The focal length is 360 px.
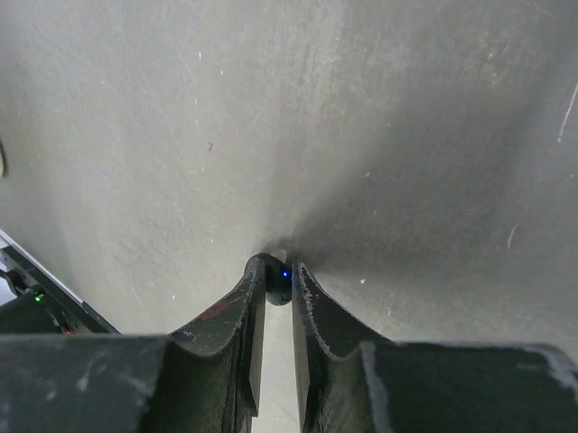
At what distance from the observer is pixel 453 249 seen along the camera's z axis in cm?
11.2

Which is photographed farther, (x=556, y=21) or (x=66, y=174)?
(x=66, y=174)

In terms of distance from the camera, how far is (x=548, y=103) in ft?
0.277

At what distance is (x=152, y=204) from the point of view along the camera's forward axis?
0.201 meters

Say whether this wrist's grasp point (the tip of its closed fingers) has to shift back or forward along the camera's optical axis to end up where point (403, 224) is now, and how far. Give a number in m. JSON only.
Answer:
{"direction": "back", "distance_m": 0.030}

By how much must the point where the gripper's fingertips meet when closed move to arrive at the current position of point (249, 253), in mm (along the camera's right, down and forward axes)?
(-15, -4, 21)

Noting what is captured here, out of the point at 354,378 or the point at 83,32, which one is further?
the point at 83,32

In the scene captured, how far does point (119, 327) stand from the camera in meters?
0.312

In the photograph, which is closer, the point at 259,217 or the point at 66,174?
the point at 259,217

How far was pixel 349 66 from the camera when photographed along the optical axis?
108mm

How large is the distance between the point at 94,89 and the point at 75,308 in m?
0.248

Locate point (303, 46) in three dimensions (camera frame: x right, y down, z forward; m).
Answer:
(0.005, -0.056, 0.113)

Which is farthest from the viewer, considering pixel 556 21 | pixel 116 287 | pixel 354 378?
pixel 116 287

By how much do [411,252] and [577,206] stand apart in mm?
47

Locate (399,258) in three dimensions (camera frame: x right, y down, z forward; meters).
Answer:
(0.039, 0.014, 0.125)

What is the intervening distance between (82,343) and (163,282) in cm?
20.9

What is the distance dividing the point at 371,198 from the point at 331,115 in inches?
1.21

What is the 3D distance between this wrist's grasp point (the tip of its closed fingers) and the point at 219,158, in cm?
5.5

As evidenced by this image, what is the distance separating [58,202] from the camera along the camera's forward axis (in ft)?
0.913

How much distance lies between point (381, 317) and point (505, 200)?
66mm

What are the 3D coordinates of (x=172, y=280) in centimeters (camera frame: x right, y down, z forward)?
(-7.4, 3.9, 22.4)

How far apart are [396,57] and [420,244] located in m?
0.059

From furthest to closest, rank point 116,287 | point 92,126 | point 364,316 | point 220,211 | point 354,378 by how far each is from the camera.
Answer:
point 116,287 → point 92,126 → point 220,211 → point 364,316 → point 354,378

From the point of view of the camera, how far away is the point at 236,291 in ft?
0.348

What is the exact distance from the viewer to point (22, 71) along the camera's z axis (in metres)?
0.226

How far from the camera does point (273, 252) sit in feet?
0.526

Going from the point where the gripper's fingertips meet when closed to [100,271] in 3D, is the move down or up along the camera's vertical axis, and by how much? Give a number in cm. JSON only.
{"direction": "down", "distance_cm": 2.3}
